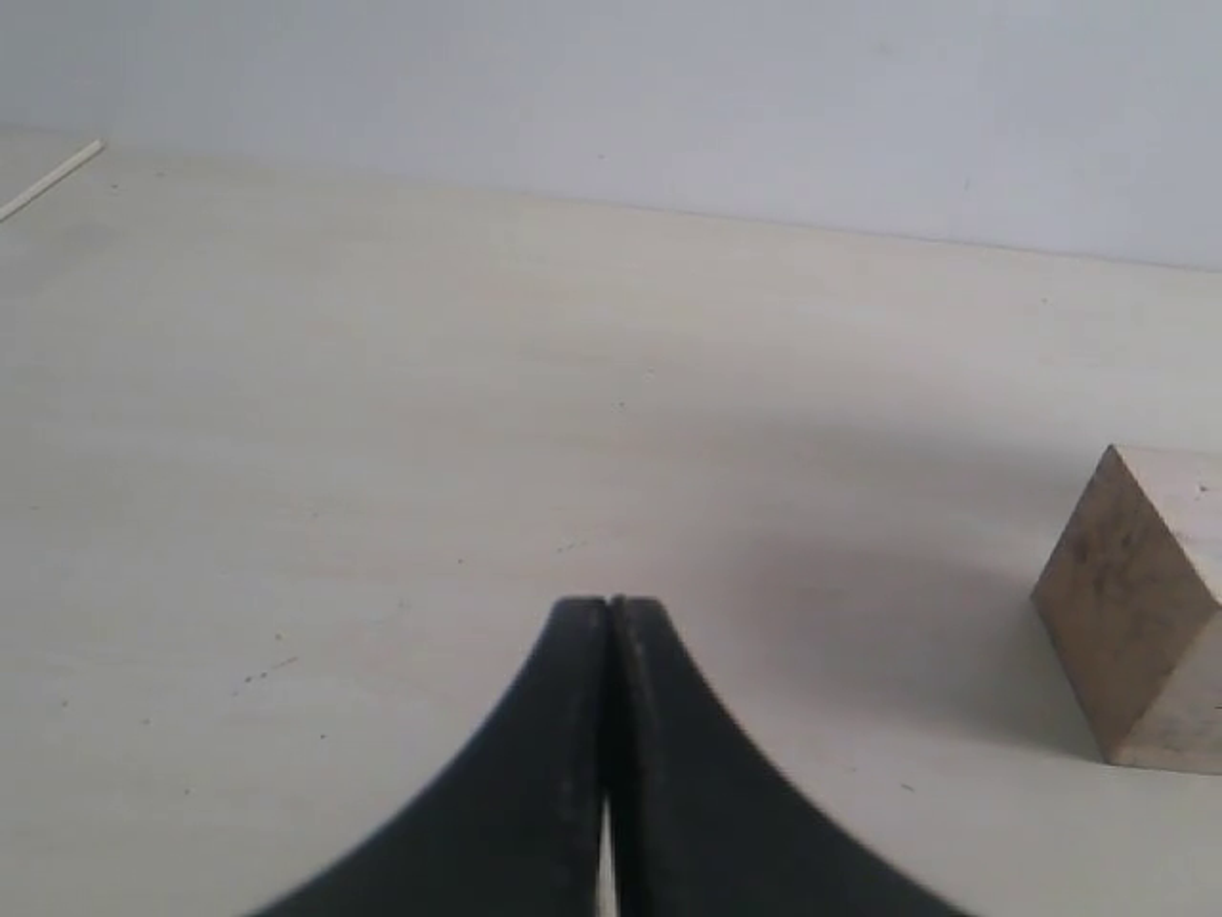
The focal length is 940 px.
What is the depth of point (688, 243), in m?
0.61
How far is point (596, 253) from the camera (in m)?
0.59
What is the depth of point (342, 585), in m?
0.35
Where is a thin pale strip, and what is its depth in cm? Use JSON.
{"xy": [56, 176], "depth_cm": 61.9}
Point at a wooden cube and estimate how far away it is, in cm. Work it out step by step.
Location: (1135, 610)
Opposite edges: (1126, 446), (1126, 765)
Size in pixels = 765 - 446 = 319 px
Real size ~ 10.4 cm
Depth = focal length * real size / size in pixels = 940 * 10.4 / 319 = 30.6 cm
